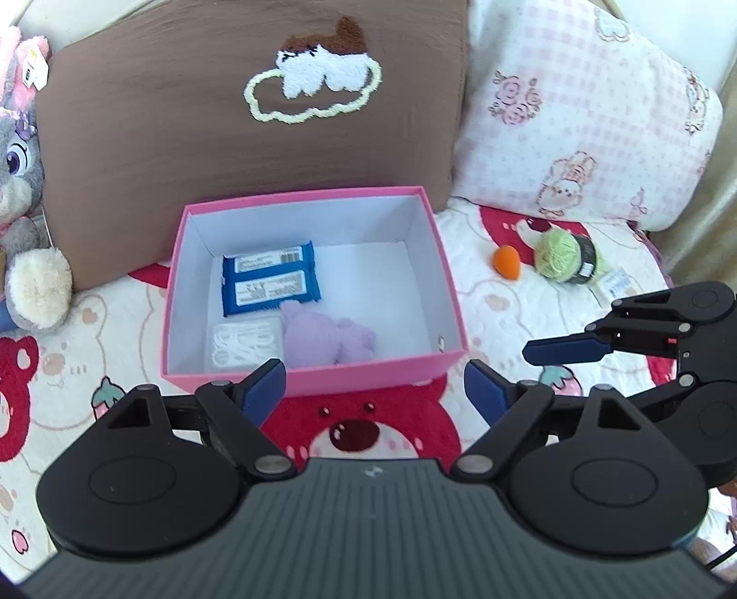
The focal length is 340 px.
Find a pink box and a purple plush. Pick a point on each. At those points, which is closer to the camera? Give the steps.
Pink box: at (318, 376), depth ≈ 29.6 cm
Purple plush: at (325, 339), depth ≈ 36.8 cm
Comparison: 29.6 < 36.8
Closer to the camera: pink box
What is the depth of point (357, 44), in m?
0.31
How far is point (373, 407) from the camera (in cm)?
36.6
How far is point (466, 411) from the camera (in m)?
0.37
